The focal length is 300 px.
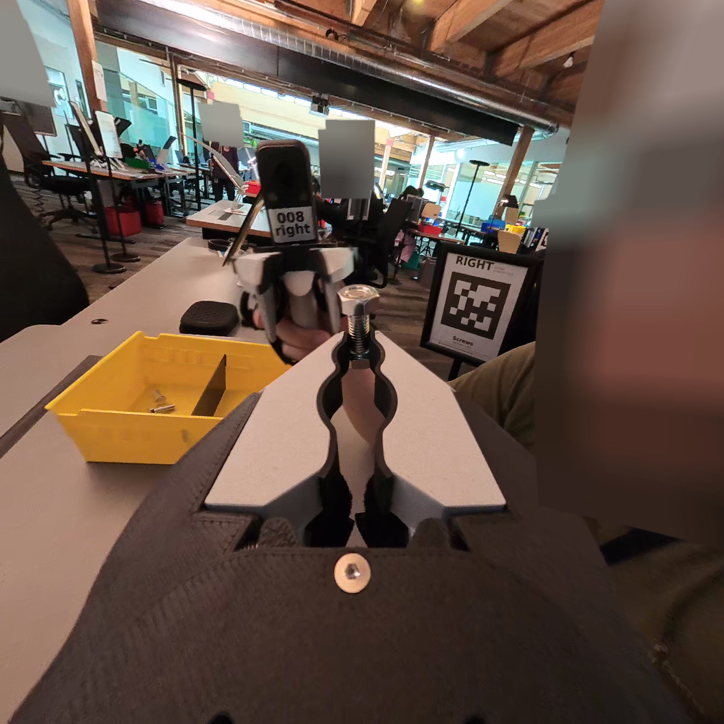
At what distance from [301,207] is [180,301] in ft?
2.89

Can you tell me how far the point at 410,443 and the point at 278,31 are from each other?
20.733ft

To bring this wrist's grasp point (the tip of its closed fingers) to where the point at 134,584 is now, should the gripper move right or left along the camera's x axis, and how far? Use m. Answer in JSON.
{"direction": "left", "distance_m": 0.039}

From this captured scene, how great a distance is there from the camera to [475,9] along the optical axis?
3.62 m

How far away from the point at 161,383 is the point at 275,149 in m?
0.49

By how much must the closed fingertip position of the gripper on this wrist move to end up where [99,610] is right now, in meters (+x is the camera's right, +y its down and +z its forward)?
(-0.042, 0.055, -0.103)

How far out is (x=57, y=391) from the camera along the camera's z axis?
511 mm

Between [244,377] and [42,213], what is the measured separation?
16.052 feet

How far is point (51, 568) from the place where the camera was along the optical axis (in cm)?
30.6

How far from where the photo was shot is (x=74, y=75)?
182.03 inches

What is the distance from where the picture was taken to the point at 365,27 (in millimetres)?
4357

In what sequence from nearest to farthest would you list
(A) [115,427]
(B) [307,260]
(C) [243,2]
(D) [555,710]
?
1. (D) [555,710]
2. (B) [307,260]
3. (A) [115,427]
4. (C) [243,2]

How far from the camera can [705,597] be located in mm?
230

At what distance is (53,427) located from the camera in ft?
1.47

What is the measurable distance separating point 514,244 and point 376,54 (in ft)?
13.70

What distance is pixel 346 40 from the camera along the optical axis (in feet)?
14.96

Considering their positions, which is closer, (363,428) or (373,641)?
(373,641)

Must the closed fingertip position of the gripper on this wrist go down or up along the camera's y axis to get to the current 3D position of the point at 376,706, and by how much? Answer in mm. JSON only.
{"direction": "down", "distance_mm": 57}

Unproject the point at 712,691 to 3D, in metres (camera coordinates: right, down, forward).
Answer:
(0.247, 0.232, 0.214)

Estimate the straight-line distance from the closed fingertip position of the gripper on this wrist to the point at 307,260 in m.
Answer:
0.12

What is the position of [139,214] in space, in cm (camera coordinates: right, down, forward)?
(-289.7, -191.5, 395.1)

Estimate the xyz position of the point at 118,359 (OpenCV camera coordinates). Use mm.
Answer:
(-378, -3, 471)

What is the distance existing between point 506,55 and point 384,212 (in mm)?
4859

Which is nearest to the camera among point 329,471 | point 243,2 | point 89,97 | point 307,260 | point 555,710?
point 555,710

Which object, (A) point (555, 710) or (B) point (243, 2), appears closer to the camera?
(A) point (555, 710)

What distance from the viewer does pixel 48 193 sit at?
13.889 ft

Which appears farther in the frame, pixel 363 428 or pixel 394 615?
pixel 363 428
